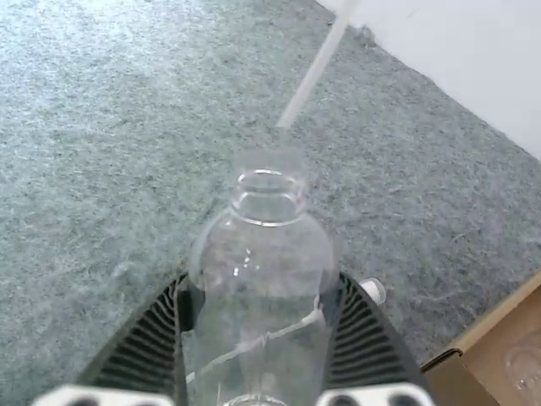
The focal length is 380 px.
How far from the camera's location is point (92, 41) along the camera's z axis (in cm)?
33.9

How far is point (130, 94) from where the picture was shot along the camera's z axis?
308 mm

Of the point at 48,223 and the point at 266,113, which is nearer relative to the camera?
the point at 48,223

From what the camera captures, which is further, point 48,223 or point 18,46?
point 18,46

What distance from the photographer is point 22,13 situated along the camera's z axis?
34.7cm

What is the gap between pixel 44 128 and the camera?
0.274 meters

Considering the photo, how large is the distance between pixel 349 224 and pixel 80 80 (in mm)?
241

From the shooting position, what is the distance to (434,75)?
411 mm

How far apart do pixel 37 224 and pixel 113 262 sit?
0.177 feet

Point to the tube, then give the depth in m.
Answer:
(314, 71), 0.372 m

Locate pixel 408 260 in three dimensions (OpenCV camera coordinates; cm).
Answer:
(9.0, 3.9, 26.2)

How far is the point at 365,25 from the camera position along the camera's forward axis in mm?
437

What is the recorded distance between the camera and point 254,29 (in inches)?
15.49

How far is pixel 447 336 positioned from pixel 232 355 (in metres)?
0.160

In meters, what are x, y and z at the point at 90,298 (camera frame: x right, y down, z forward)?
(-0.104, 0.052, 0.211)

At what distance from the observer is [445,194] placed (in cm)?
30.9

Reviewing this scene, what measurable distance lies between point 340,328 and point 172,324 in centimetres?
4.4

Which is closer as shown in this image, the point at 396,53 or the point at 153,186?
the point at 153,186
